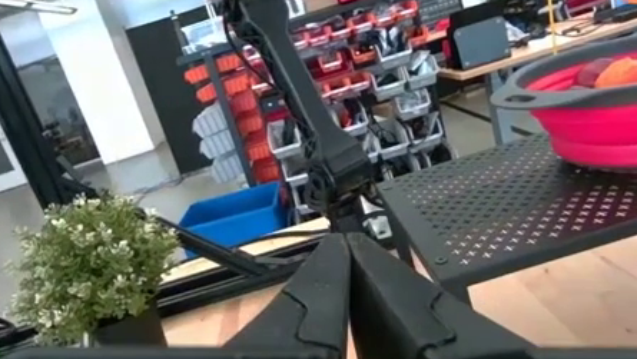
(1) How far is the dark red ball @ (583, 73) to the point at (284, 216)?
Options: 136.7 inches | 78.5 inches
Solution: 78.5 inches
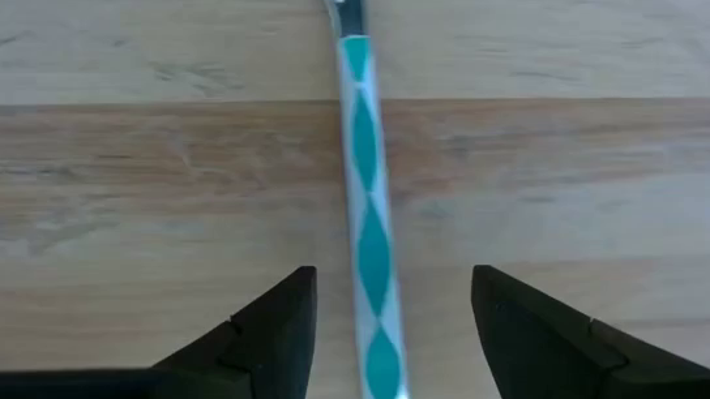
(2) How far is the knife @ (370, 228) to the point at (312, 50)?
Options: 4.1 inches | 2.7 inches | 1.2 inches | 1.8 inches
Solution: 1.8 inches
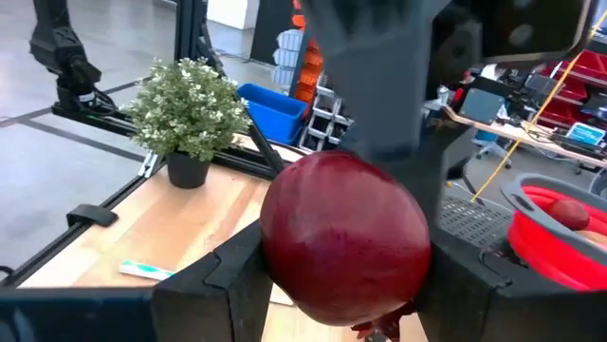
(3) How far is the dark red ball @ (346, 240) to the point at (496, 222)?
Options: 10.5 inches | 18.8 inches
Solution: 18.8 inches
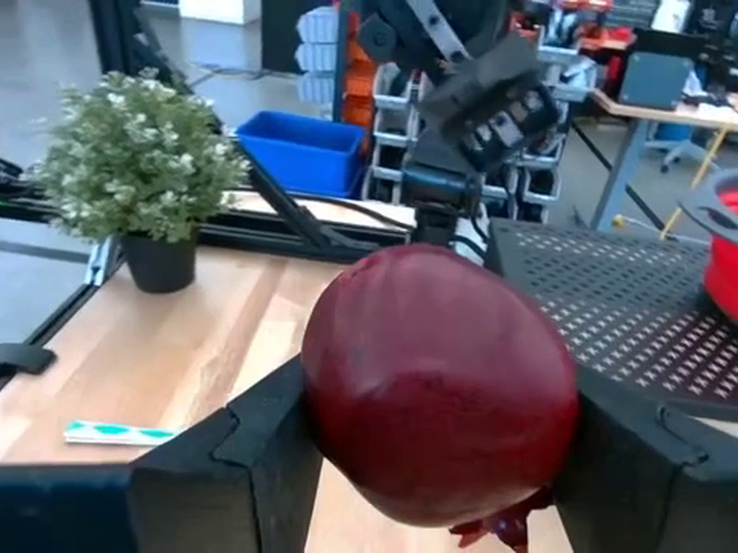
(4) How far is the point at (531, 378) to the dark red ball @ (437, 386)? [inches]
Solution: 0.5 inches.
